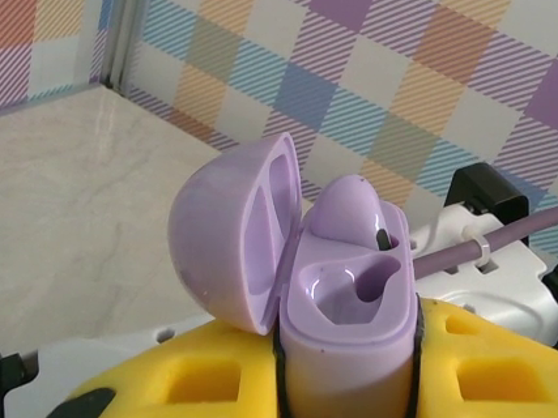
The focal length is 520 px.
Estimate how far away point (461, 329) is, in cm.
7.6
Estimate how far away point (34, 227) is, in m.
0.549
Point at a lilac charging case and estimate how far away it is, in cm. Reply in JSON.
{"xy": [331, 274], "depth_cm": 7.9}
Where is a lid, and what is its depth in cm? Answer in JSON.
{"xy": [235, 214], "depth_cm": 6.7}
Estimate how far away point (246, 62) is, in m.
0.846
